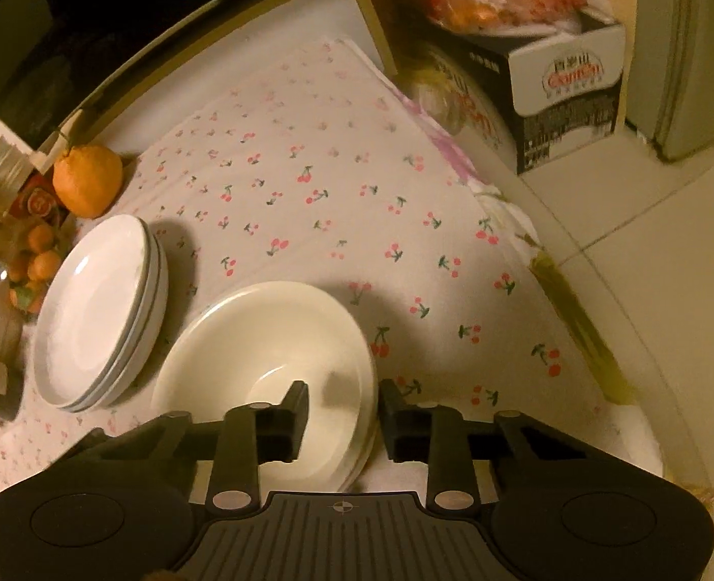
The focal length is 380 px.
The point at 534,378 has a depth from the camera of 16.8 cm.
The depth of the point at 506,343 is 18.0 cm.
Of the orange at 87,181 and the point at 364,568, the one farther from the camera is the orange at 87,181.
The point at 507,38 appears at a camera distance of 41.0 cm.
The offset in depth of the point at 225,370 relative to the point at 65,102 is -12.8 cm.
